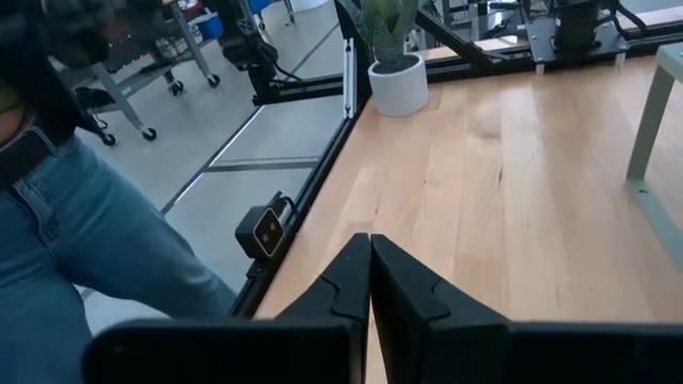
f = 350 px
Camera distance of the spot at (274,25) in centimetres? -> 511.7 cm
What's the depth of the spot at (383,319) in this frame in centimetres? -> 8.6 cm
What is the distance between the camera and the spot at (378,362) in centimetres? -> 28.1 cm
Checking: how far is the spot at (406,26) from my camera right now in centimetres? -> 51.7 cm
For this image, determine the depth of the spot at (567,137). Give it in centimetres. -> 43.0 cm
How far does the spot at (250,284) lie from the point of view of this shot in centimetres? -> 38.0 cm
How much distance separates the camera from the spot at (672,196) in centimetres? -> 32.3 cm
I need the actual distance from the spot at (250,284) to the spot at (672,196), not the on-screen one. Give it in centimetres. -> 42.7 cm
